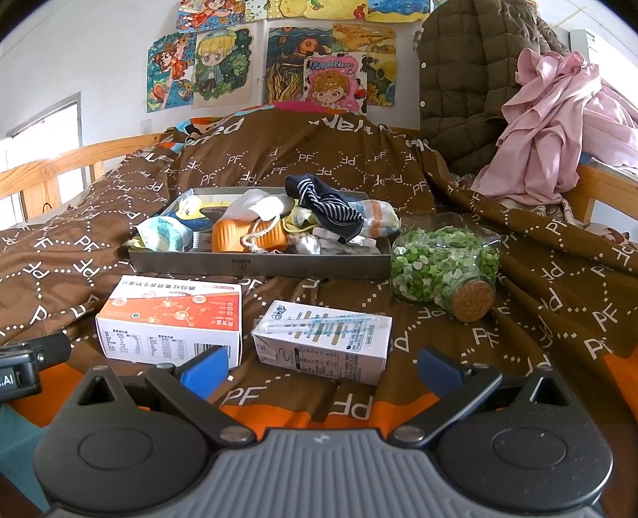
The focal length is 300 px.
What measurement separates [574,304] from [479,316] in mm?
112

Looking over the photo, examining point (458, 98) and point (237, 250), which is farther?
point (458, 98)

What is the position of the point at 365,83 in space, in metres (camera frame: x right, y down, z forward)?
(0.169, -0.776, 0.999)

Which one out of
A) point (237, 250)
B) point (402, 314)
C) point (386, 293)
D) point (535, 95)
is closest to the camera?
point (402, 314)

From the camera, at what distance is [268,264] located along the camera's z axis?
14.03 inches

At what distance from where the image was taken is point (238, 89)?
101.6 centimetres

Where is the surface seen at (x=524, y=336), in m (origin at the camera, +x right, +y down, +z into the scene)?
(0.185, 0.055, 0.221)

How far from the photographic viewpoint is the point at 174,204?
474 mm

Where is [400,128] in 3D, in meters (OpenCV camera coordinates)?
(0.318, -0.603, 1.071)

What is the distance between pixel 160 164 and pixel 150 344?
668 millimetres

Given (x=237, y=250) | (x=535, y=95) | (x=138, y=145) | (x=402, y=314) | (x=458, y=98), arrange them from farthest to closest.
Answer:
(x=138, y=145) → (x=458, y=98) → (x=535, y=95) → (x=237, y=250) → (x=402, y=314)

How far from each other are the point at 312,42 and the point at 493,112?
80.1cm

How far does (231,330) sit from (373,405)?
5.00 inches

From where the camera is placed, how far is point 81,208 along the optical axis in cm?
41.0

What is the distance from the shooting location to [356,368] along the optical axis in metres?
0.234

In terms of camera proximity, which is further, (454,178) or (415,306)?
(454,178)

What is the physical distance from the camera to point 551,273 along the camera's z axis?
284 millimetres

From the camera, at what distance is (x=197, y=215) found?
0.525 metres

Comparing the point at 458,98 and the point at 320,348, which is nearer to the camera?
the point at 320,348

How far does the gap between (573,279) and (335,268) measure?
295 mm

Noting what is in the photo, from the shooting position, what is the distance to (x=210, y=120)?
99.2cm

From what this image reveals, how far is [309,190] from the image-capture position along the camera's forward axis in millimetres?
385

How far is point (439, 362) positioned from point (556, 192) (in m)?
0.492
